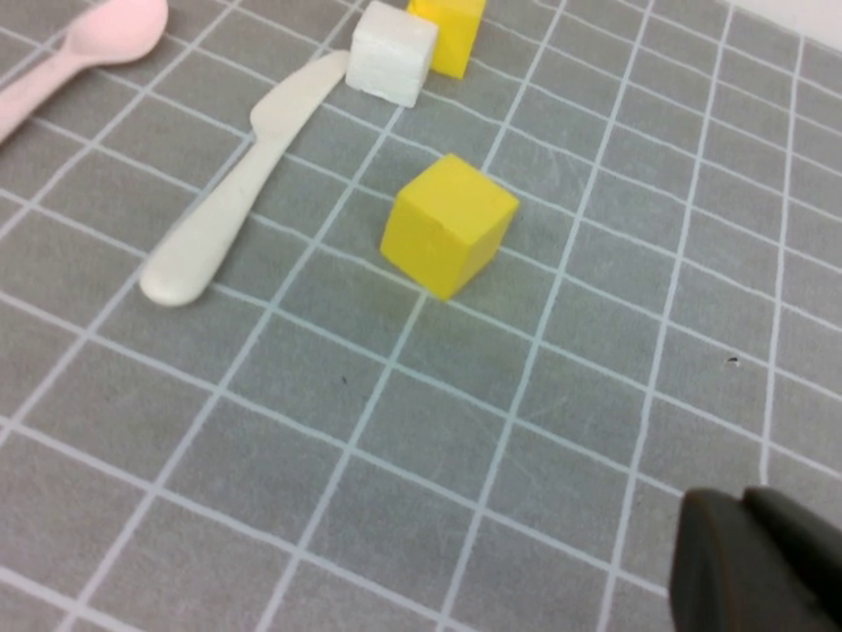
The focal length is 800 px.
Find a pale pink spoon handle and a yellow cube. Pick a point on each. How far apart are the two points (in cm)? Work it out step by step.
Pale pink spoon handle: at (33, 88), depth ≈ 31.8 cm
Yellow cube: at (451, 216), depth ≈ 29.5 cm
Offset in the image plane ≈ 17.3 cm
Depth offset = 31.8 − 29.5 = 2.3 cm
Straight-line distance = √(offset in the image plane² + depth offset²) = √(17.3² + 2.3²) = 17.5 cm
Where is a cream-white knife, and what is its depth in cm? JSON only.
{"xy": [182, 266], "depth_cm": 28.5}
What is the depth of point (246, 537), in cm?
24.5
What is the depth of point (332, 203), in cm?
33.3
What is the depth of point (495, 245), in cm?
32.1
